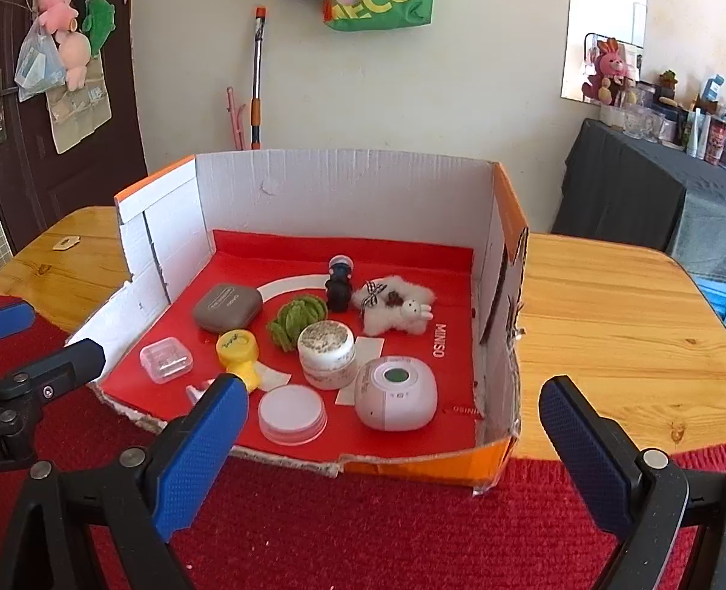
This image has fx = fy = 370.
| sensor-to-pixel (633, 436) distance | 18.5 centimetres |
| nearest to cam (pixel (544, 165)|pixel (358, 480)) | pixel (358, 480) |
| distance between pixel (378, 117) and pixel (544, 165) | 60.6 centimetres |
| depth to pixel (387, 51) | 103.6 centimetres |
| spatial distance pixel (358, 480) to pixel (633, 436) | 17.8 centimetres |
